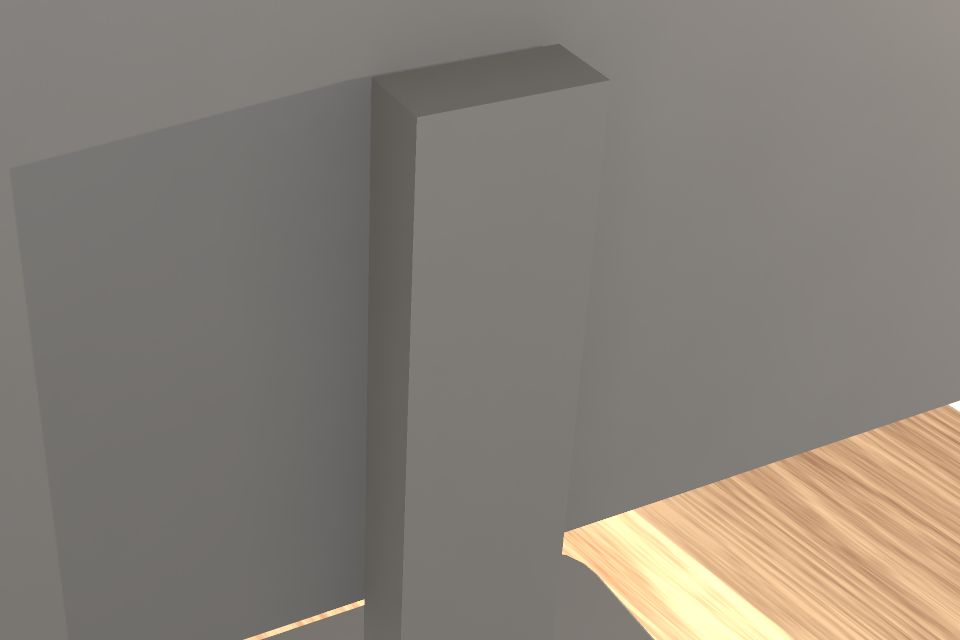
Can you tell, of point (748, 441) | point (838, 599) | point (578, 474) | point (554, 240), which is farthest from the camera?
point (838, 599)

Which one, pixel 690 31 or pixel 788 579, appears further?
pixel 788 579

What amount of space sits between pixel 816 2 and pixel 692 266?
8.7cm

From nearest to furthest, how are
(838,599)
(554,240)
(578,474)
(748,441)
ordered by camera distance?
(554,240) → (578,474) → (748,441) → (838,599)

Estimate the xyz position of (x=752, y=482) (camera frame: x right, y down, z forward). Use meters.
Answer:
(0.123, 0.074, 0.719)

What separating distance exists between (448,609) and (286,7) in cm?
19.2

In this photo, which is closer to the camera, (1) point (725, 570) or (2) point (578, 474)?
(2) point (578, 474)

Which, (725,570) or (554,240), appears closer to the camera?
(554,240)

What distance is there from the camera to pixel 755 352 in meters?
0.53

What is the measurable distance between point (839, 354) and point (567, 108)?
0.634 feet

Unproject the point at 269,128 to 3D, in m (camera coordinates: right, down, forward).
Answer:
(-0.052, -0.047, 0.391)

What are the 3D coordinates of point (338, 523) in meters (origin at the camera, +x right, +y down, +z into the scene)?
(-0.042, 0.060, 0.471)

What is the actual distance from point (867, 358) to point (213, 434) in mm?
246

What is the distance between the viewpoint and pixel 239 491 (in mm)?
446

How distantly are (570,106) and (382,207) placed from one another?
55 millimetres

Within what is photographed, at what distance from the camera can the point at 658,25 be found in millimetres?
435

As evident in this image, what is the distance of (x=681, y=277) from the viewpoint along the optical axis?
491 mm

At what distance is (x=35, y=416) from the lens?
0.40 m

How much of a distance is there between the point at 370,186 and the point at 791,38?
0.14 meters

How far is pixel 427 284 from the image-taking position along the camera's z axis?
406 millimetres

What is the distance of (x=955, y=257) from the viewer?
554 mm

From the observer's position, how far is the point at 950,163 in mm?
527

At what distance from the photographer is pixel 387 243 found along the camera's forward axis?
411 mm
